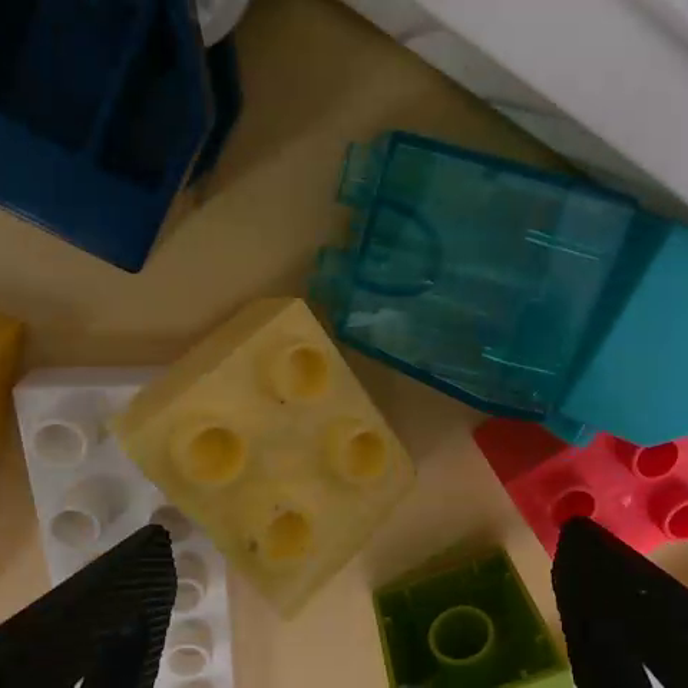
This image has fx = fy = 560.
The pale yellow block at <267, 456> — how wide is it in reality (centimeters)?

About 4.4 centimeters across.

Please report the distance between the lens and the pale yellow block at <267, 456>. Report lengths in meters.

I'd estimate 0.087 meters.

